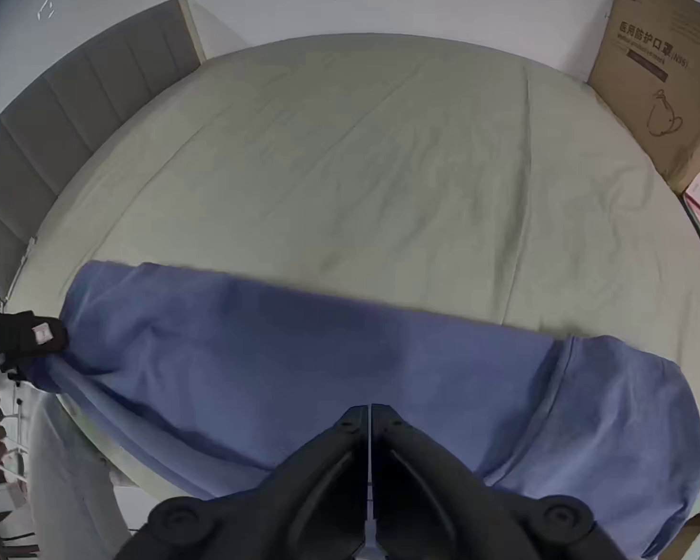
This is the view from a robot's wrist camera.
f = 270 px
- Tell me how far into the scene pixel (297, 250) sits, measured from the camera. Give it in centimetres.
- 22.7 cm
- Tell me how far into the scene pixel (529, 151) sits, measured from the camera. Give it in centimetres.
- 28.0 cm
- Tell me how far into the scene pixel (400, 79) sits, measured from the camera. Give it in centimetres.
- 39.9 cm
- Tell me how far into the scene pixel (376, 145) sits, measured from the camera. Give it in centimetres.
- 29.1 cm
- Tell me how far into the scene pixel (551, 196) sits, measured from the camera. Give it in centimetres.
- 23.9 cm
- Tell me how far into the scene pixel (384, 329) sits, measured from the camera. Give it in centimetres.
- 18.1 cm
